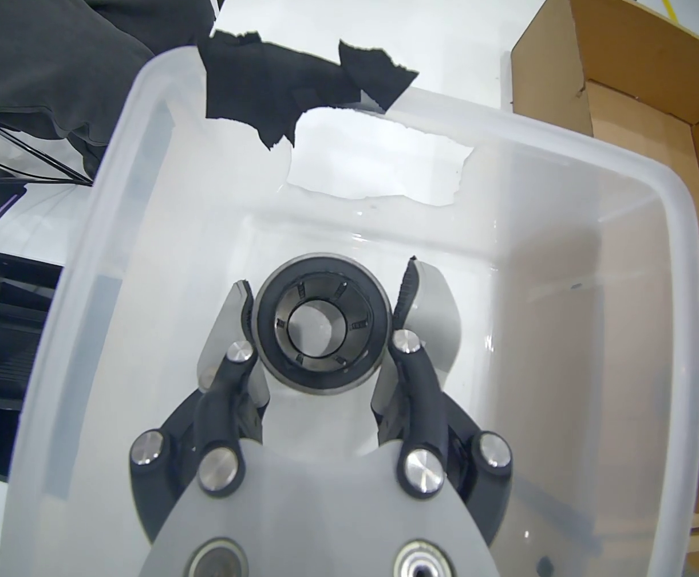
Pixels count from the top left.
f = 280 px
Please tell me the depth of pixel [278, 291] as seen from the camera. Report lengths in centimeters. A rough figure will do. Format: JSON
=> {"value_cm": 11}
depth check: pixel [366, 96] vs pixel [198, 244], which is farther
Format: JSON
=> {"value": "pixel [198, 244]"}
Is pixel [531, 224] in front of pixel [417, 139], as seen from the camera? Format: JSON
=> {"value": true}
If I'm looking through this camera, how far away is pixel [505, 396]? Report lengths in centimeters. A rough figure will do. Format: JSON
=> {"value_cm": 16}
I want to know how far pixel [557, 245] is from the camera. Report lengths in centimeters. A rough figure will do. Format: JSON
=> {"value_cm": 14}
